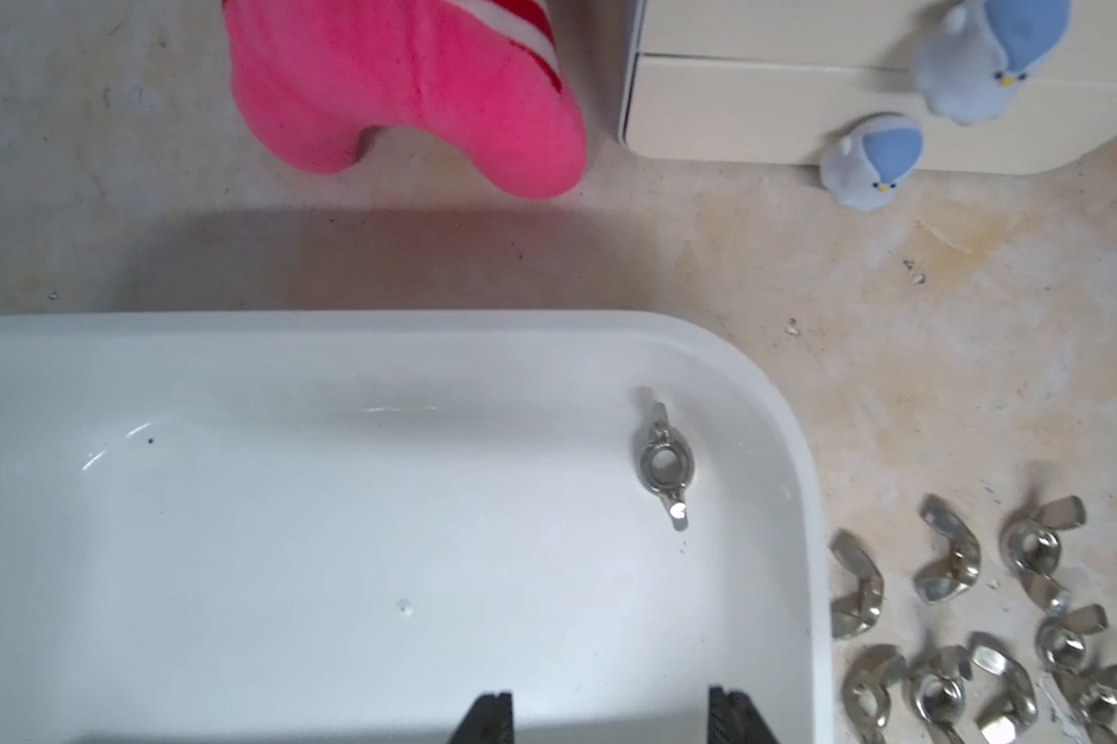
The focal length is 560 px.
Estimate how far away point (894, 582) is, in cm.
20.8
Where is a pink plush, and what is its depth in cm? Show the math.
Pixel: (388, 21)
Endpoints: (226, 21), (554, 48)
Size in pixels = √((554 − 226)² + (48 − 21)²) = 329 px
Actual size ≈ 8.5 cm
Distance from the camera = focal length × actual size / size in pixels = 560 × 8.5 / 329 = 14.5 cm
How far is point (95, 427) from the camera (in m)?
0.184
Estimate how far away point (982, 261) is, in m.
0.220
